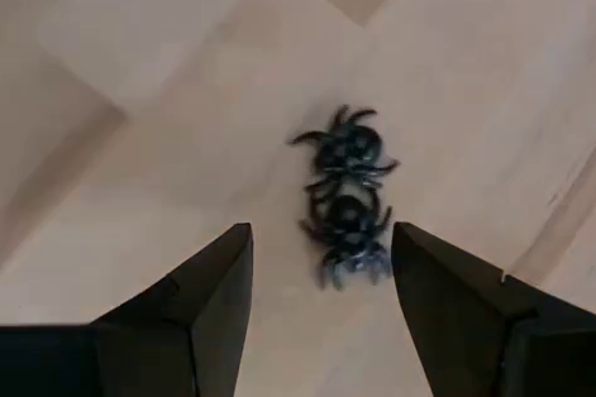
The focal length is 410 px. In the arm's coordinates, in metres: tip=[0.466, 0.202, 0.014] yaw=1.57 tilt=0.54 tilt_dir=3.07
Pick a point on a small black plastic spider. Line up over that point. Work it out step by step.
Small black plastic spider: at (348, 230)
Spot straight below the gripper: (322, 238)
Gap right in the picture ~ 0.008 m
Gap up in the picture ~ 0.003 m
Picture right, in the arm's axes = (cos(yaw), sin(yaw)) = (cos(1.57), sin(1.57)) = (0.001, 1.000)
Picture up, in the arm's axes = (-sin(yaw), cos(yaw)) = (-1.000, 0.001)
Move = gap right * picture right + gap up * picture up = 0.008 * (0.001, 1.000) + 0.003 * (-1.000, 0.001) = (-0.003, 0.008) m
Target = tip + move = (0.466, 0.202) + (-0.003, 0.008) = (0.463, 0.210) m
Length of the move = sqrt((-0.003)**2 + 0.008**2) = 0.009 m
Lined up already (within 0.02 m)? 0.009 < 0.02, so yes
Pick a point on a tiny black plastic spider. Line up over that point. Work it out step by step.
Tiny black plastic spider: at (351, 144)
Spot straight below the gripper: (322, 238)
Gap right in the picture ~ 0.009 m
Gap up in the picture ~ 0.029 m
Picture right, in the arm's axes = (cos(yaw), sin(yaw)) = (cos(1.57), sin(1.57)) = (0.001, 1.000)
Picture up, in the arm's axes = (-sin(yaw), cos(yaw)) = (-1.000, 0.001)
Move = gap right * picture right + gap up * picture up = 0.009 * (0.001, 1.000) + 0.029 * (-1.000, 0.001) = (-0.029, 0.009) m
Target = tip + move = (0.466, 0.202) + (-0.029, 0.009) = (0.437, 0.211) m
Length of the move = sqrt((-0.029)**2 + 0.009**2) = 0.030 m
Lined up already (within 0.02 m)? 0.030 >= 0.02, so no
